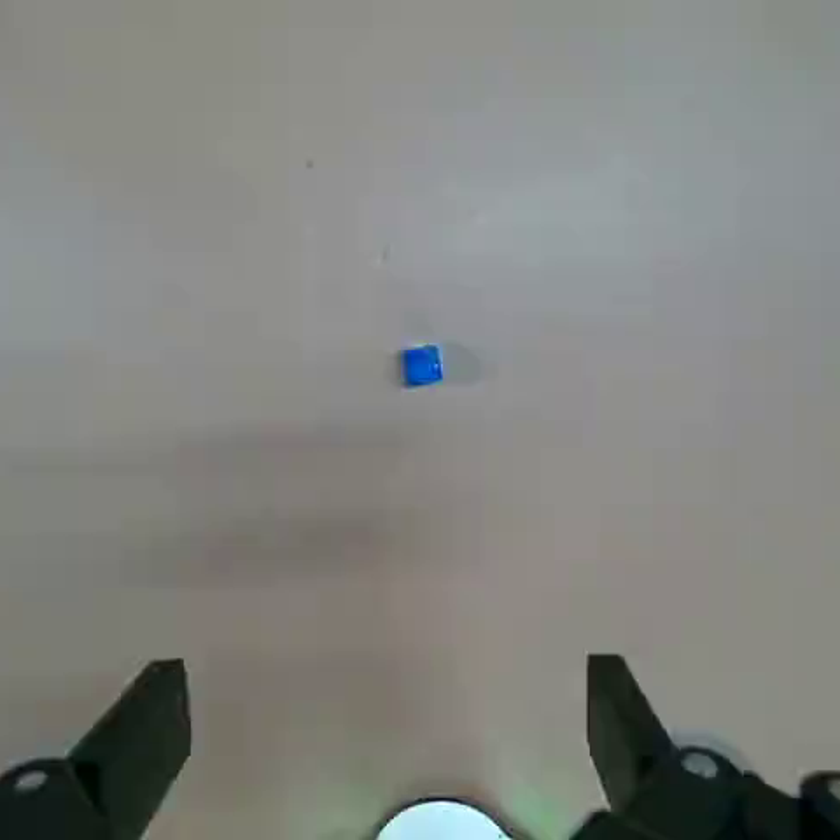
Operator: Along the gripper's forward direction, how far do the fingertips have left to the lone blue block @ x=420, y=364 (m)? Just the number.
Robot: 0.444
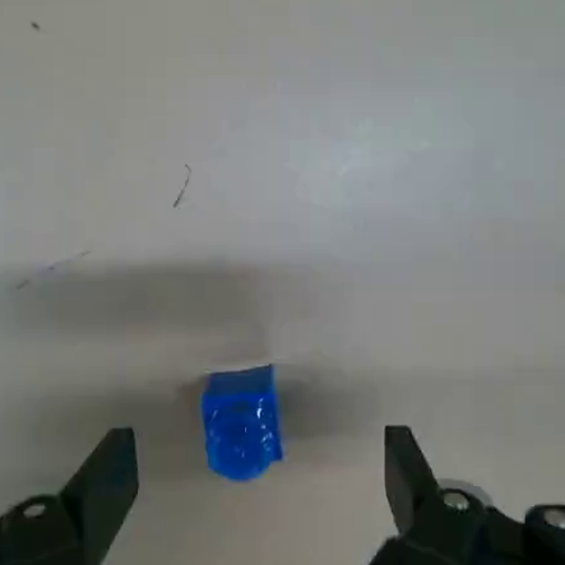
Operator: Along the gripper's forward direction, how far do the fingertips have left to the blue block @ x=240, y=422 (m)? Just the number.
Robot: 0.033
